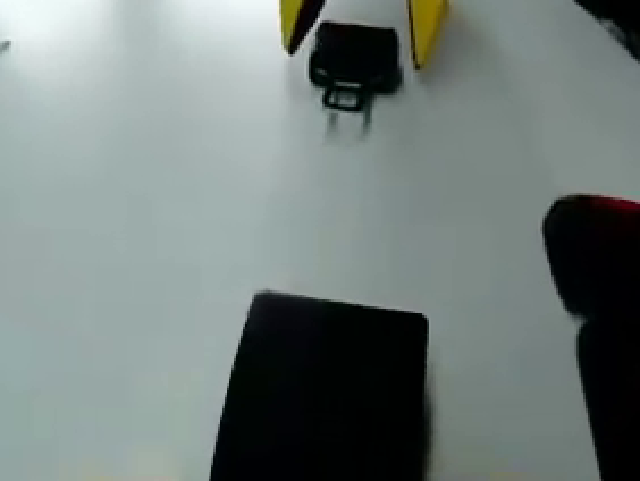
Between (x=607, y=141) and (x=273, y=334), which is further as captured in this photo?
(x=607, y=141)

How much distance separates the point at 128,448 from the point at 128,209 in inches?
4.32

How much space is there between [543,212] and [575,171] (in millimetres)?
46

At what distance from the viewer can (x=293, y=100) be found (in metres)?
0.265

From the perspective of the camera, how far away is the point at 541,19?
0.392 m

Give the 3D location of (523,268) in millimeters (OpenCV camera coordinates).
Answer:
(83, 11, 185)

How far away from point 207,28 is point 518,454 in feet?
1.140

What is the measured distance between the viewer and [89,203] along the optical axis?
207 millimetres

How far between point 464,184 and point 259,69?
152 mm

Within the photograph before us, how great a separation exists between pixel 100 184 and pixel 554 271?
206 mm

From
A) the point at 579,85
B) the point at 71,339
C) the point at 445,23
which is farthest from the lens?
the point at 445,23

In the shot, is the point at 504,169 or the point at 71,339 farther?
the point at 504,169

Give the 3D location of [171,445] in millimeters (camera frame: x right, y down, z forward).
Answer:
(-46, 63, 134)

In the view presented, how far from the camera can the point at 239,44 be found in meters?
0.320

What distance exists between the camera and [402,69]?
0.296 m

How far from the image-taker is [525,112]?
26.7cm

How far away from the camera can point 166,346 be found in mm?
159

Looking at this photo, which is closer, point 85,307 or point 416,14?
point 85,307

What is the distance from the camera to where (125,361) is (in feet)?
0.503

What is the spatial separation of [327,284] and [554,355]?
0.089m

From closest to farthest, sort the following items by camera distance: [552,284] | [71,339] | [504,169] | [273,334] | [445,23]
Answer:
[273,334] → [71,339] → [552,284] → [504,169] → [445,23]

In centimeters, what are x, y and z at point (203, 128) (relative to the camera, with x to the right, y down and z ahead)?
(-6.1, -6.0, 24.6)

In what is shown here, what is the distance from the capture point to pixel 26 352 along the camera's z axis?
0.501 ft
